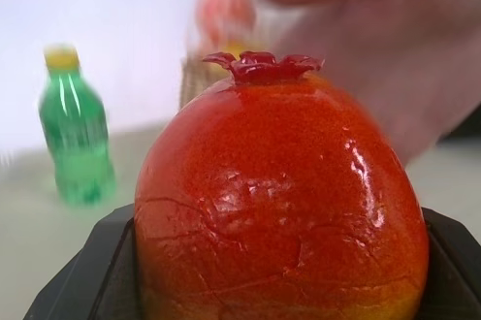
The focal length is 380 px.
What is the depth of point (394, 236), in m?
0.068
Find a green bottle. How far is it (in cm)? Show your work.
Location: (73, 117)
Edge pixels: (56, 49), (94, 203)
Size in the image = √((94 − 56)² + (203 − 49)²) = 159 px
Real size ≈ 16.3 cm
Depth = focal length × real size / size in the image = 380 × 16.3 / 159 = 39.0 cm
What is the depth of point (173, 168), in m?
0.074
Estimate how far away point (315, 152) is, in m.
0.069
